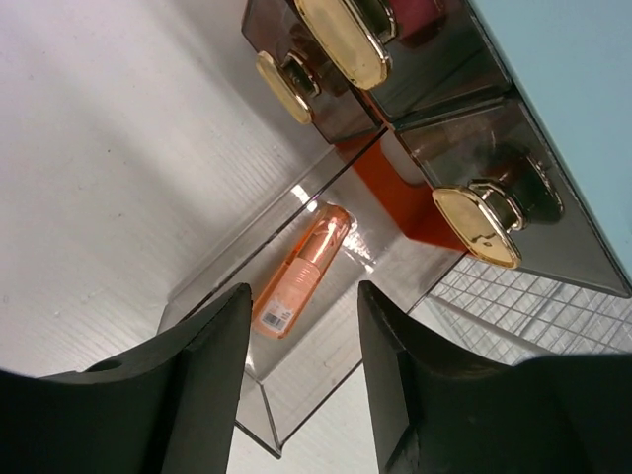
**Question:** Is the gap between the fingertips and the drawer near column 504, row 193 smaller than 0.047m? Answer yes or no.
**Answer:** no

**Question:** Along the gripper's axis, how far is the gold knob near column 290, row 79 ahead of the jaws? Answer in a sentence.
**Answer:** Looking down the gripper's axis, the fingertips are behind the gold knob near column 290, row 79 by 0.089m.

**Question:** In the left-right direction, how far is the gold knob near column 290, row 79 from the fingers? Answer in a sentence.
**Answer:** The sideways correction needed to align the end effector with the gold knob near column 290, row 79 is 0.007m left.

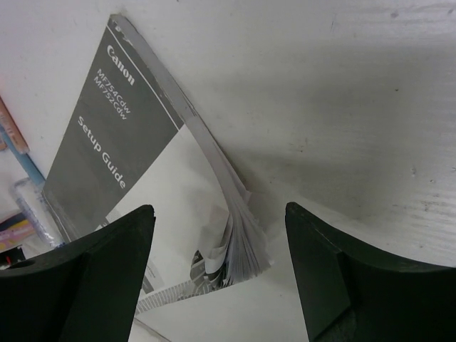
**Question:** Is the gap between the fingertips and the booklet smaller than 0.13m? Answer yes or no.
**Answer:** yes

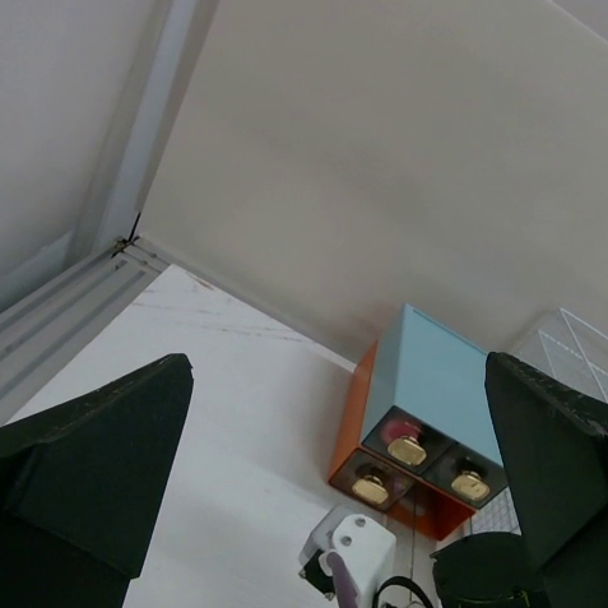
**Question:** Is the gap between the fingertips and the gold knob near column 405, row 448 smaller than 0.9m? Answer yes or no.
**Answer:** yes

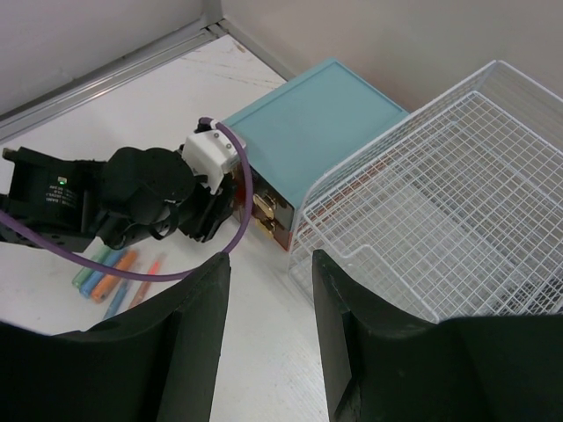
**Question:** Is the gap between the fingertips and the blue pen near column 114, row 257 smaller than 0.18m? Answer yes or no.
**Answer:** no

